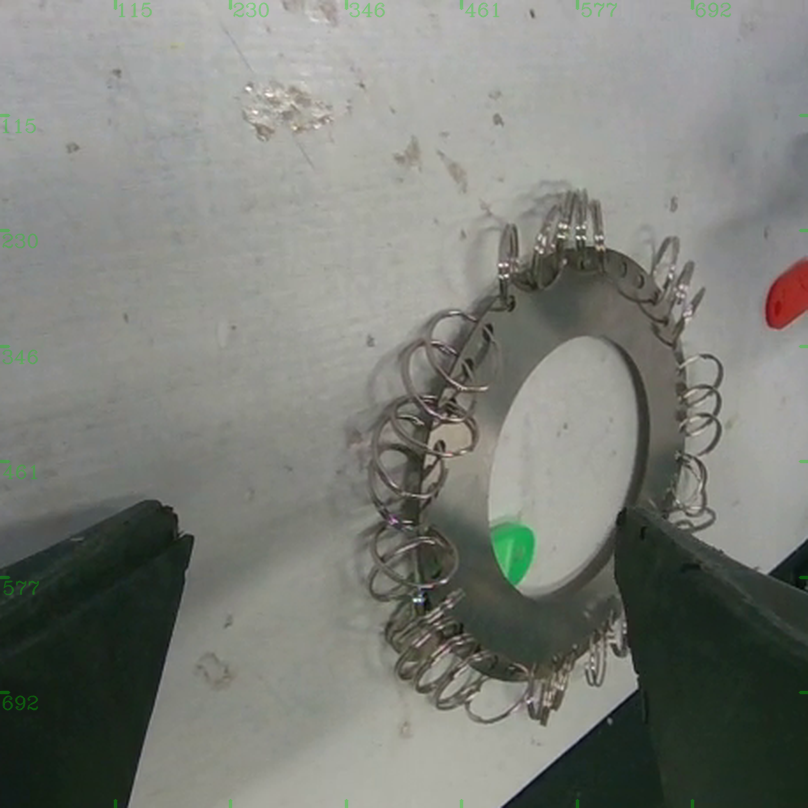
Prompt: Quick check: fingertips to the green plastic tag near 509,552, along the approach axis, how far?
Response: Approximately 4.1 centimetres.

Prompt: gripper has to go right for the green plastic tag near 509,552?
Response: yep

